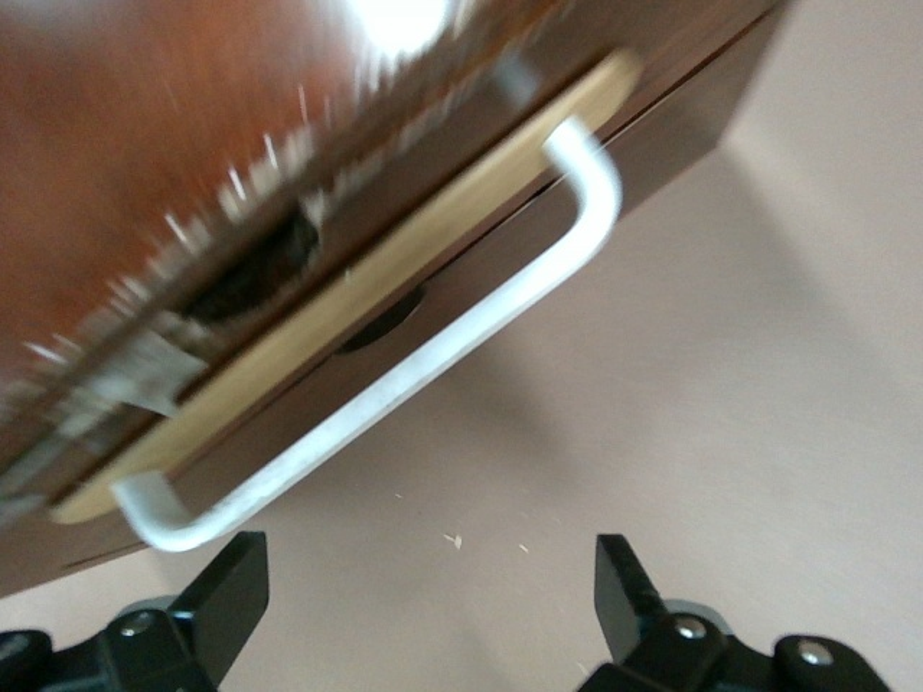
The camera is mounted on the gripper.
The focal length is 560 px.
### Where's the handle near (x=433, y=368) relative to you, gripper frame, all three ways?
Right 0.002 meters / up 0.059 meters / back 0.012 meters.

### how much do we shift the wrist sideways to center the fingers on the drawer near (x=361, y=274)
Left 0.017 meters.

### How much up or down, in gripper terms, separates the jaws' aim from the drawer near (x=361, y=274)?
Up 0.084 meters.

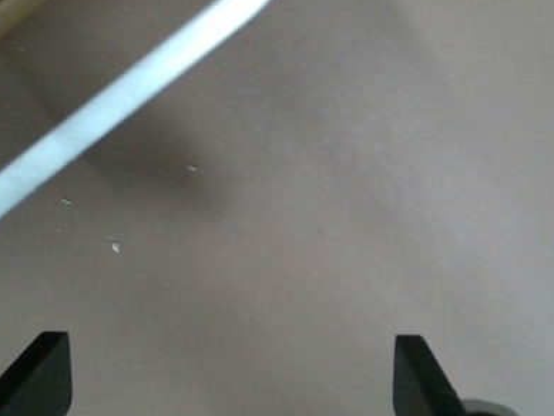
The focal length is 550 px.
### Where's the handle near (x=89, y=120) relative to you, gripper frame, all three ways?
Left 0.028 meters / up 0.074 meters / back 0.039 meters.

